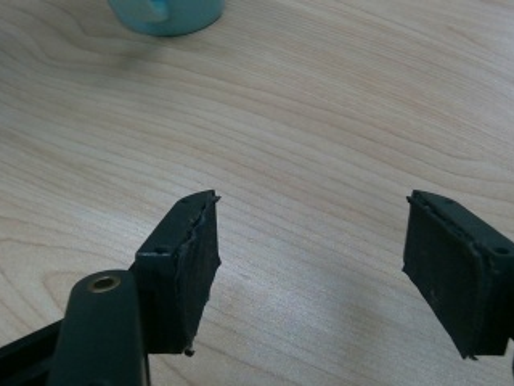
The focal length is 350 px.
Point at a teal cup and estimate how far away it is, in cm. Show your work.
Position in the image: (158, 18)
Edges: (118, 17), (219, 17)
Apparent size = 219 - 118 = 101 px
Physical size: about 5.6 cm
Distance = focal length * physical size / apparent size = 350 * 5.6 / 101 = 19.4 cm
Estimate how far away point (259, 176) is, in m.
0.155
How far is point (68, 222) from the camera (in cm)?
14.1
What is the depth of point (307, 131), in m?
0.169
